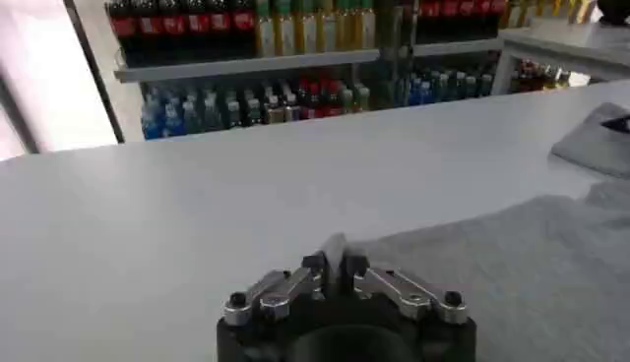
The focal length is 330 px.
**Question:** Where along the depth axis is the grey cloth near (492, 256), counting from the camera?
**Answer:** Close to 8.4in.

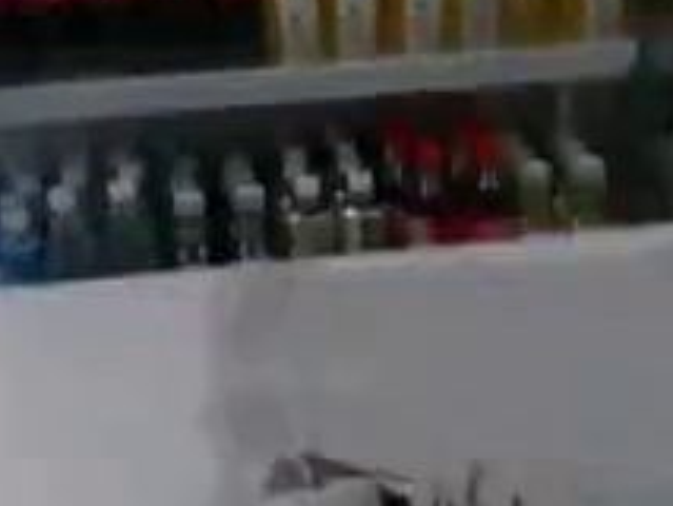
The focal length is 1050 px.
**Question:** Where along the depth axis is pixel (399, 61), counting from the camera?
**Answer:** Close to 48.8in.

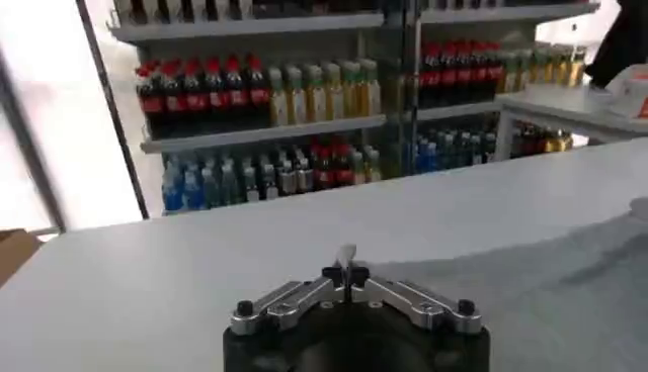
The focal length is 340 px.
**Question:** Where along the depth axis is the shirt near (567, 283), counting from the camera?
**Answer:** Close to 12.1in.

